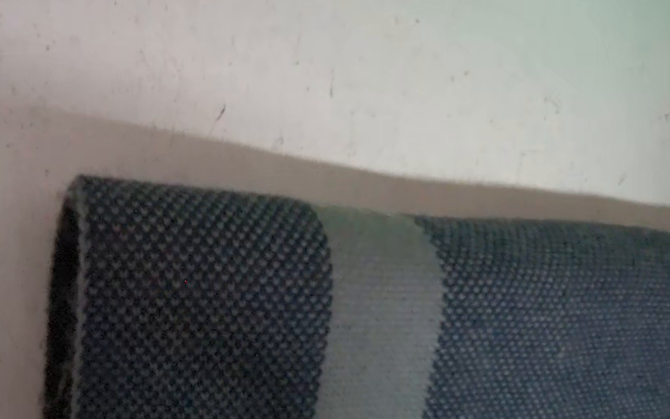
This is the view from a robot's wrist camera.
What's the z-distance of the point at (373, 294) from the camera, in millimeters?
It's roughly 133 millimeters from the lens.

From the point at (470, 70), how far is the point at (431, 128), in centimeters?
It's about 2.3 centimeters.

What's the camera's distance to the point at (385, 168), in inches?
It's about 6.5 inches away.

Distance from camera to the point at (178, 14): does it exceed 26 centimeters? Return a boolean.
False

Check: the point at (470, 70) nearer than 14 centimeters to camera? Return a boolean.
False

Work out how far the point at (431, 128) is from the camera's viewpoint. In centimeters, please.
Approximately 17.7 centimeters.

